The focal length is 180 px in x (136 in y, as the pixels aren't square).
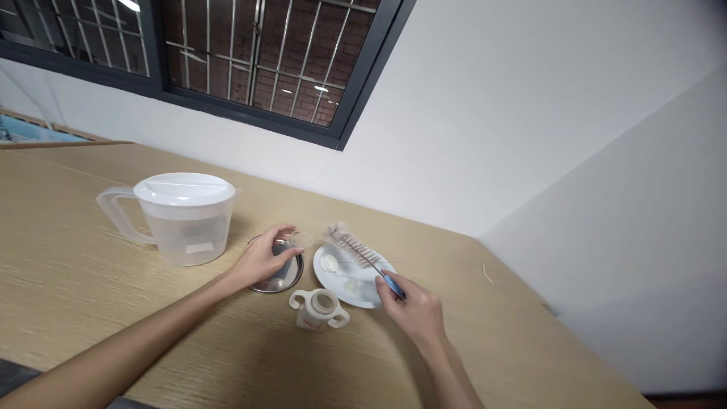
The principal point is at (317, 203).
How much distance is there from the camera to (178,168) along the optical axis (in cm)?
87.8

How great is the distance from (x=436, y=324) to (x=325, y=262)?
8.87 inches

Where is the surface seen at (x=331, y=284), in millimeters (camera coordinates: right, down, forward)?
(30, 234, 384)

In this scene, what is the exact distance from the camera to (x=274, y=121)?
2.491ft

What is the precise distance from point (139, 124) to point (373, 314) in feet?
5.852

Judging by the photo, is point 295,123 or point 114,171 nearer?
point 295,123

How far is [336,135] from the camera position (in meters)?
0.753

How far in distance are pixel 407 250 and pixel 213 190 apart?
24.73 inches

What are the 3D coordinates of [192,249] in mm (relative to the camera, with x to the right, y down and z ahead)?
(-279, 134, 392)

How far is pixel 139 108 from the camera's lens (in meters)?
1.119

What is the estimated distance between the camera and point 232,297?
0.320 m

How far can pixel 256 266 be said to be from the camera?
0.876 ft

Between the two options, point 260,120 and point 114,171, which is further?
point 114,171

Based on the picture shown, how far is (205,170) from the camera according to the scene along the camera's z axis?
0.879m

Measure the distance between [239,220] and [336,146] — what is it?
0.549 m

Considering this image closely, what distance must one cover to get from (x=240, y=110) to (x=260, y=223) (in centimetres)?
66.0

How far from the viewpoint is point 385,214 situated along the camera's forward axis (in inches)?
29.65

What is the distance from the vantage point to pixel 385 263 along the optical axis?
0.440m

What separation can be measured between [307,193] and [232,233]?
1.286ft

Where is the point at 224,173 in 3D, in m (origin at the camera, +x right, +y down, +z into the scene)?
(-0.452, -0.190, 0.849)
